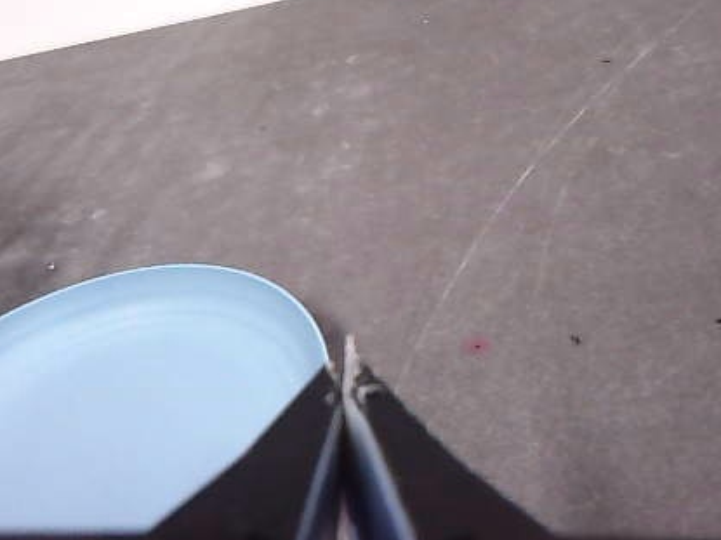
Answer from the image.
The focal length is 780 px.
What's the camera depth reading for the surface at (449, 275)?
35 cm.

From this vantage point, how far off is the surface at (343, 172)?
45 cm.

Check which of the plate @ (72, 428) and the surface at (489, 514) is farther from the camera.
The plate @ (72, 428).

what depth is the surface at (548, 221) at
37 cm.

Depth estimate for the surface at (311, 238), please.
40 cm.

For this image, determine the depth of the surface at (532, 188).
39 cm.

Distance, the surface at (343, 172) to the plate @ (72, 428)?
21 cm.

